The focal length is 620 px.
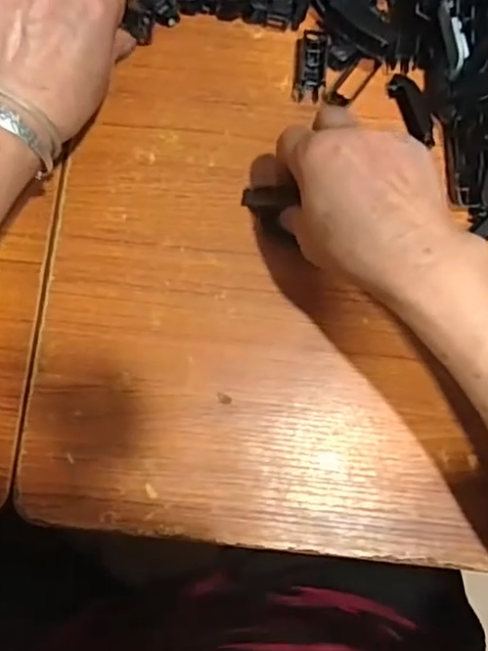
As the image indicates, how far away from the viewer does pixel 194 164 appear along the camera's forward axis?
16.40 inches

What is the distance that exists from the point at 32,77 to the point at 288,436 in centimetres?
25.6

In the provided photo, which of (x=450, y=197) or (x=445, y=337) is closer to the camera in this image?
(x=445, y=337)

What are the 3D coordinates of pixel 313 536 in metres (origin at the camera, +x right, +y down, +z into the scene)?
(0.041, 0.127, 0.377)

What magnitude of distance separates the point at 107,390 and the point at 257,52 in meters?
0.255

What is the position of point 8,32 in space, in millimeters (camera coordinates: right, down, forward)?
(-131, -162, 338)

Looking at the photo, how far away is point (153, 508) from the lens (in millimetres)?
373

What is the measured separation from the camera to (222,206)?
1.356 ft

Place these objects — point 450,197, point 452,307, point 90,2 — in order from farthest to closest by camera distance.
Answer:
point 450,197
point 90,2
point 452,307

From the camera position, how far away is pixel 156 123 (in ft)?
1.377

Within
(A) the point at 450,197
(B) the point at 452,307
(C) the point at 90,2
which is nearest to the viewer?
(B) the point at 452,307

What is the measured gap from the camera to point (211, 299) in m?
0.402

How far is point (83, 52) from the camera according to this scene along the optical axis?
345 millimetres

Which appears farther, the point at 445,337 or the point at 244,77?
the point at 244,77

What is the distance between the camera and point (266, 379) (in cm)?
39.3

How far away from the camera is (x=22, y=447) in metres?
0.375

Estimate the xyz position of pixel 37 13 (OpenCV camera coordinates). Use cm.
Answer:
(-11.4, -17.2, 33.7)

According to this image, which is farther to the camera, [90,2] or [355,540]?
[355,540]

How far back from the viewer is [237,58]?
43.4 cm

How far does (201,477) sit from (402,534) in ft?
0.413

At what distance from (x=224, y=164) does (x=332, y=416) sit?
0.590 feet

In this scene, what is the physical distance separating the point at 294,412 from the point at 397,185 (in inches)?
5.94

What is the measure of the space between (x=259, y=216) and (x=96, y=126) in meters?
0.126
